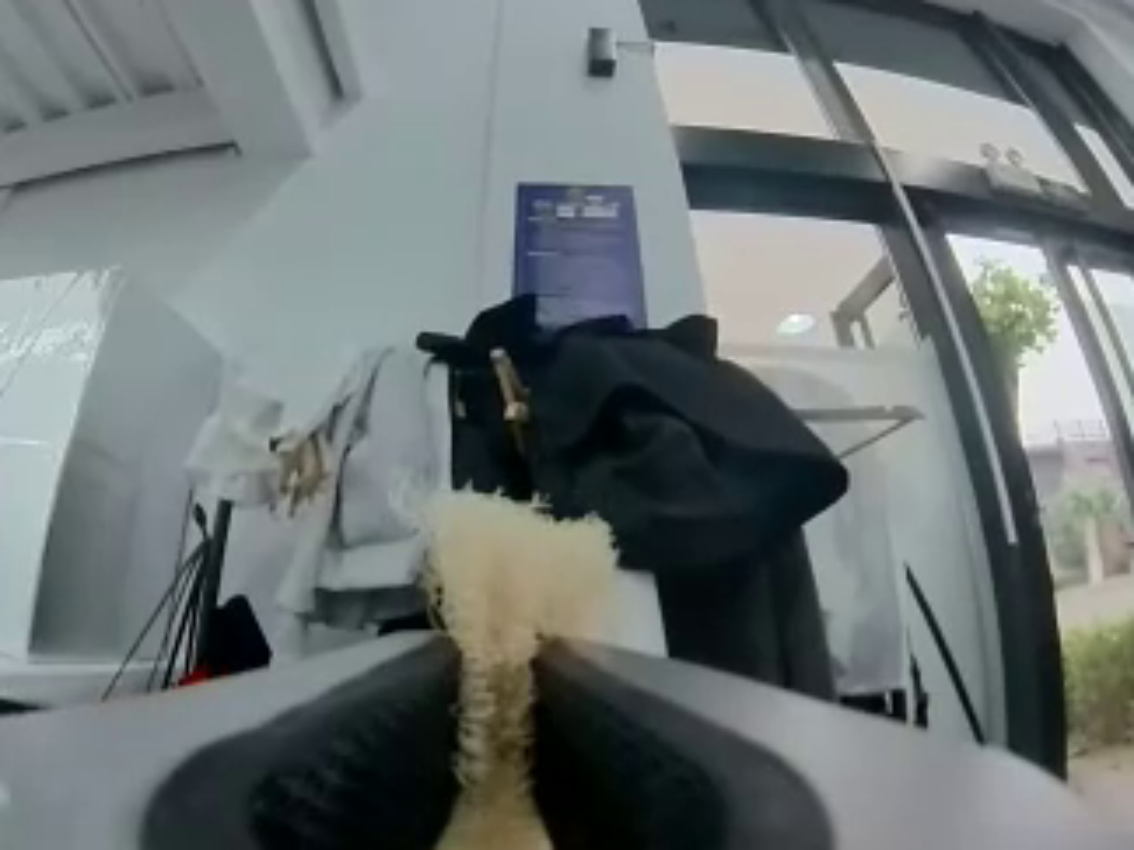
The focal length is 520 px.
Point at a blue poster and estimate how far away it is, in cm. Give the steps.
Position in the image: (575, 239)
Opposite edges: (516, 257), (638, 257)
Span in pixels = 638 - 516 = 122 px
True span ~ 29.3 cm
Distance from the camera = focal length * true span / span in pixels = 520 * 29.3 / 122 = 124.9 cm
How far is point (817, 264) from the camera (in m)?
1.78
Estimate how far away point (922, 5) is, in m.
2.68
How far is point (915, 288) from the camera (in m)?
1.61
